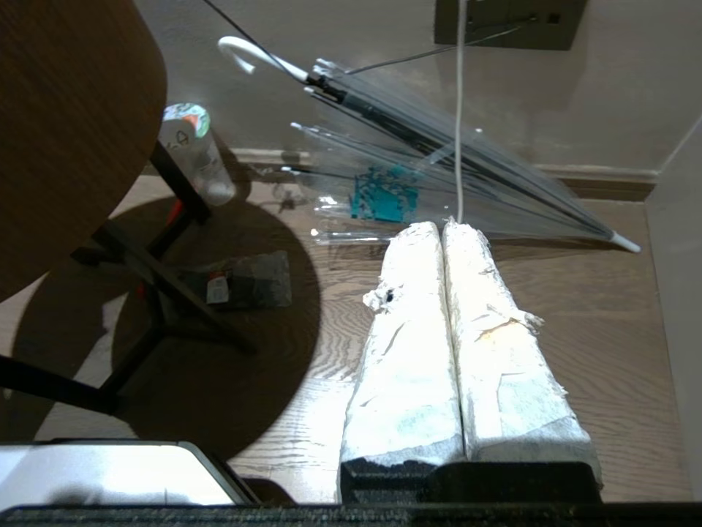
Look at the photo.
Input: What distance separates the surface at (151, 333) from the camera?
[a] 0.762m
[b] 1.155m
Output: [a]
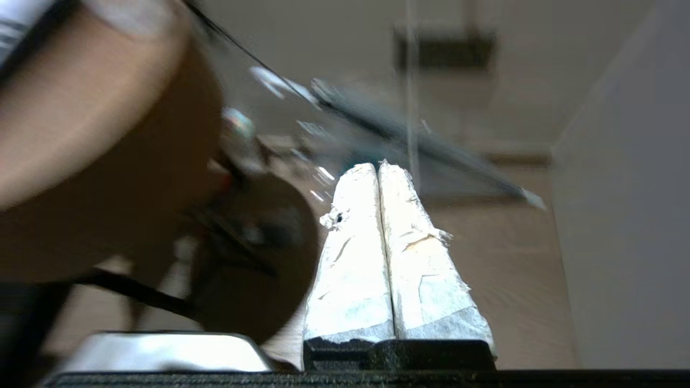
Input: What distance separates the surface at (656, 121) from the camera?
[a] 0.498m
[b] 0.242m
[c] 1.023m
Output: [a]
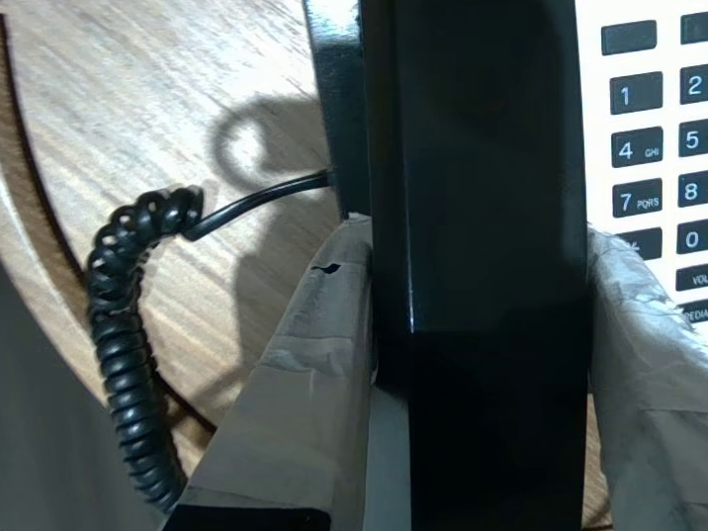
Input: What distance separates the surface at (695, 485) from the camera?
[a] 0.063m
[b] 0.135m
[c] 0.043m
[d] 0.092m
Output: [a]
